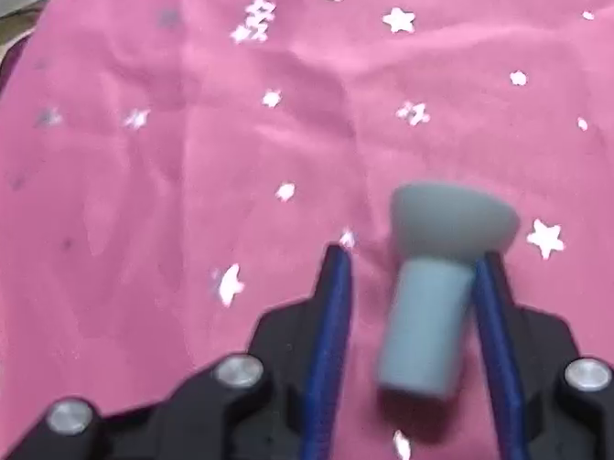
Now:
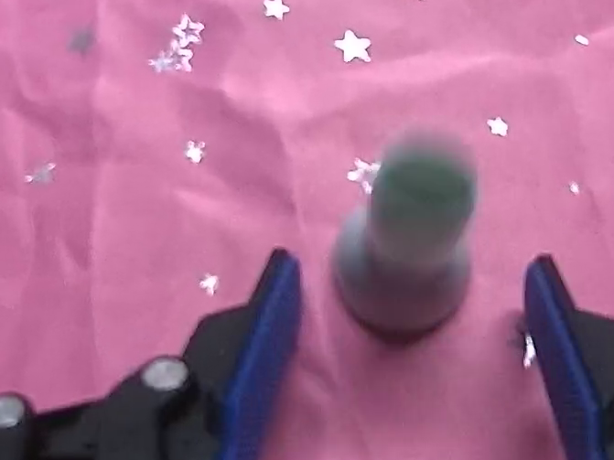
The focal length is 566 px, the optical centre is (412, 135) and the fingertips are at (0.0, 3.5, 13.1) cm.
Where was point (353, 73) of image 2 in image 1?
[399, 40]
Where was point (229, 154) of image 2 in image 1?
[300, 98]
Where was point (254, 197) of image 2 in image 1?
[321, 128]
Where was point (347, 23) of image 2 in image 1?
[394, 3]
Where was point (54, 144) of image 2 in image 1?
[147, 96]
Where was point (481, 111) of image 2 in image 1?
[505, 66]
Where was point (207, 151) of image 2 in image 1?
[282, 96]
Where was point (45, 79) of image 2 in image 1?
[136, 47]
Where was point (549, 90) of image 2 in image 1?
[561, 52]
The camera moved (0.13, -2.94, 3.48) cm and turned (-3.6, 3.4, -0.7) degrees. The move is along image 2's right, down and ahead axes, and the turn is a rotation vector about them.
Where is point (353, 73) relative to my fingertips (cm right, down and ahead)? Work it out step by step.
In image 1: (399, 40)
Lens distortion: small
Corrected for the turn = (399, 40) rotated by (3.6, -3.4, 0.7) degrees = (366, 2)
Shift in y = 2 - 73 = -71 px
Pixels from centre = 2 - 135 = -133 px
Depth = (focal length × move down - pixels from centre × move ahead) / shift = (566 × (-2.94) - (-133) × 3.48) / (-71) = (-1664.04 - (-462.84)) / (-71) = -1201.2 / (-71) = 16.9 cm
Right of the camera = (x - centre x) × depth / focal length = (353 - 412) × 16.9 / 566 = -1.8 cm
Down from the camera = (y - centre y) × depth / focal length = (73 - 135) × 16.9 / 566 = -1.9 cm
Offset = (right, down, depth) - fingertips = (-1.8, -1.9, 16.9) - (0.0, 3.5, 13.1) = (-1.8, -5.4, 3.8) cm
Between the fingers? no
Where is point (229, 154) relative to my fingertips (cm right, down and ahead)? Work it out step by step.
In image 1: (300, 98)
Lens distortion: small
Corrected for the turn = (300, 98) rotated by (3.6, -3.4, 0.7) degrees = (265, 60)
Shift in y = 60 - 154 = -94 px
Pixels from centre = 60 - 135 = -75 px
Depth = (focal length × move down - pixels from centre × move ahead) / shift = (566 × (-2.94) - (-75) × 3.48) / (-94) = (-1664.04 - (-261)) / (-94) = -1403.04 / (-94) = 14.9 cm
Right of the camera ≈ -5.0 cm
Down from the camera ≈ 0.5 cm
Offset = (right, down, depth) - fingertips = (-5.0, 0.5, 14.9) - (0.0, 3.5, 13.1) = (-5.0, -3.0, 1.8) cm
Between the fingers? no
